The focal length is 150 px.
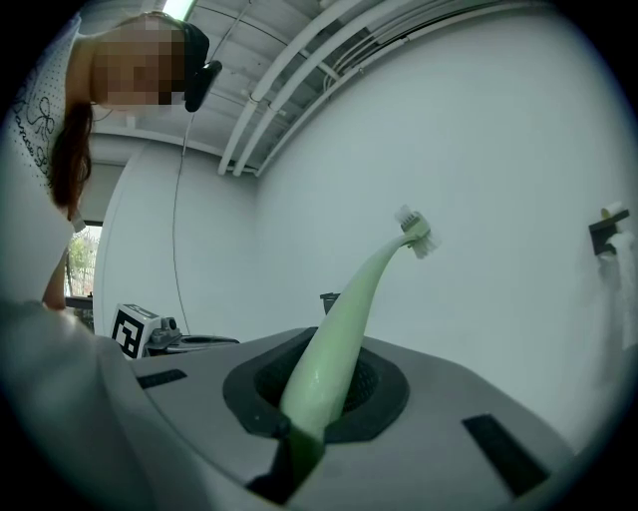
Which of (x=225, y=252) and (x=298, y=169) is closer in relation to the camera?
(x=298, y=169)

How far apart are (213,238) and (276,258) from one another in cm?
71.9

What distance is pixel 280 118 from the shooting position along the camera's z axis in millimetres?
1299

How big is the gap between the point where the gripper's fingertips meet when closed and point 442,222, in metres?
0.59

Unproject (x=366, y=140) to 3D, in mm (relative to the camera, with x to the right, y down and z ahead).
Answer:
(253, -629, 692)

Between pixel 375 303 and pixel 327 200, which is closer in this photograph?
pixel 375 303

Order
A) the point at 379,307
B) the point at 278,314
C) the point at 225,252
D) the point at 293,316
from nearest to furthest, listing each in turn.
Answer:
the point at 379,307
the point at 293,316
the point at 278,314
the point at 225,252

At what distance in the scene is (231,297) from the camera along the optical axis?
4.255 ft

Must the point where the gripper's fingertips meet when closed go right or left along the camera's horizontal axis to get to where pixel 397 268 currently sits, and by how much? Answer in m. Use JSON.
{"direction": "right", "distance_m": 0.315}

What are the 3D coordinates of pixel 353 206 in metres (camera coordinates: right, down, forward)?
(0.169, -0.249, 0.738)

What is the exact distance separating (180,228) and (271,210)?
0.90 m

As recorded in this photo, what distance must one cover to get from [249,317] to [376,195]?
1.49m

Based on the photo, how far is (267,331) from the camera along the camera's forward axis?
1322 millimetres

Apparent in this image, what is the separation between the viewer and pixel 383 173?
623mm

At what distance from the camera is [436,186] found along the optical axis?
18.14 inches

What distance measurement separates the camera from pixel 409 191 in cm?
53.9

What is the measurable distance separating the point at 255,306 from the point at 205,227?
0.95m

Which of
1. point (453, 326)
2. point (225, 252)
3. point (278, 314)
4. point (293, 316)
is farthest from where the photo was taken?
point (225, 252)

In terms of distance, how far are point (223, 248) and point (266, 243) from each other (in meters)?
0.46

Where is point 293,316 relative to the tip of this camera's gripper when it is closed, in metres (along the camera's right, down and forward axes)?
(-0.182, 0.388, 0.919)

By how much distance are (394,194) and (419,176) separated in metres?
0.13

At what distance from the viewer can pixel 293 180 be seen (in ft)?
3.85

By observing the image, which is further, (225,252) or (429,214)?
(225,252)

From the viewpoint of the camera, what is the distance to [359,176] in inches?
28.29

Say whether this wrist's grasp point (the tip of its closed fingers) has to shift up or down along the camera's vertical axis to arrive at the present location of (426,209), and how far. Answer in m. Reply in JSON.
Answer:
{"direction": "up", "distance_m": 0.227}

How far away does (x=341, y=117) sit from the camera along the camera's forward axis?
0.83m

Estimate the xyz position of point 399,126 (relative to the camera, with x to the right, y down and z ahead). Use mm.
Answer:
(386, -629, 554)
